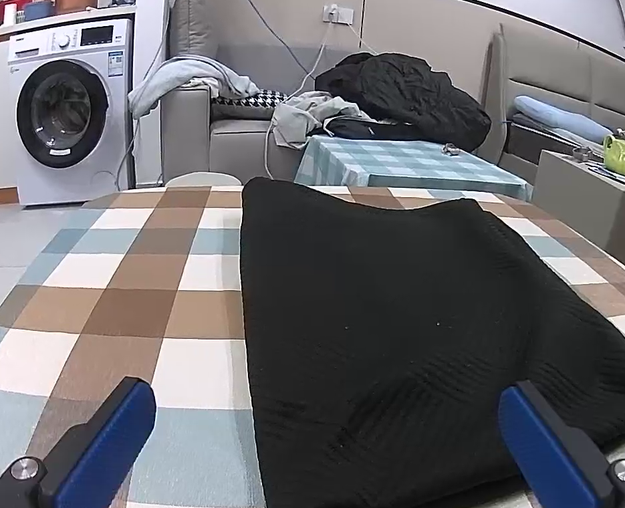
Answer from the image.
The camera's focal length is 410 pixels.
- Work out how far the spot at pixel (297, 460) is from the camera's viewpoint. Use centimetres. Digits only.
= 18.4
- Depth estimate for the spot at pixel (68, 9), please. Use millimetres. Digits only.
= 1580
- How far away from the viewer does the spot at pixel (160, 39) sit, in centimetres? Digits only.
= 164.2
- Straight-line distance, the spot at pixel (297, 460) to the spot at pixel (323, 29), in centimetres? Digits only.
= 244.9
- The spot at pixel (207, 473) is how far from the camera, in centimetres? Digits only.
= 18.8
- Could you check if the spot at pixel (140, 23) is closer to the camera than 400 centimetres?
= yes
